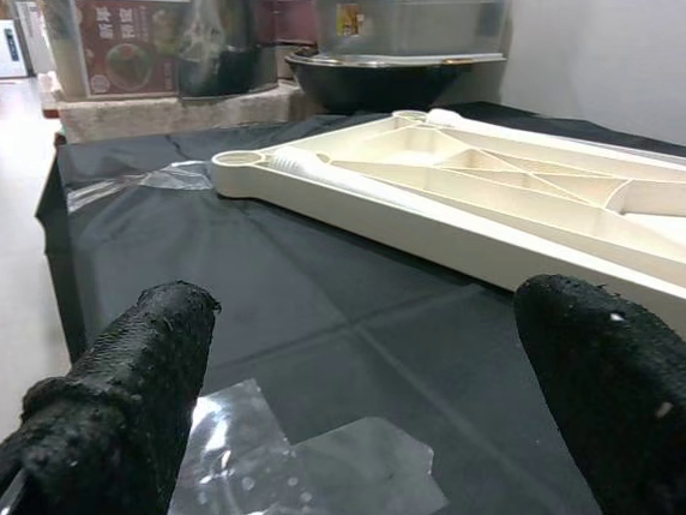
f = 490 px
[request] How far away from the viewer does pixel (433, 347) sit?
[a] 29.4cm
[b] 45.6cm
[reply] a
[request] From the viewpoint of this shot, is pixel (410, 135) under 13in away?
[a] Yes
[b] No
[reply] b
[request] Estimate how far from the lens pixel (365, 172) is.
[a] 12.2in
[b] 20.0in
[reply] b
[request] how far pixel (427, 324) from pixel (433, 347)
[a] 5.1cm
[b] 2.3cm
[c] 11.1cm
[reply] b
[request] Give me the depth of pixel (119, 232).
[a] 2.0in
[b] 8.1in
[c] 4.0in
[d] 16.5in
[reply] d
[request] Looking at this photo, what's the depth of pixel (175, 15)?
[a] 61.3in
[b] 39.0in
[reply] b
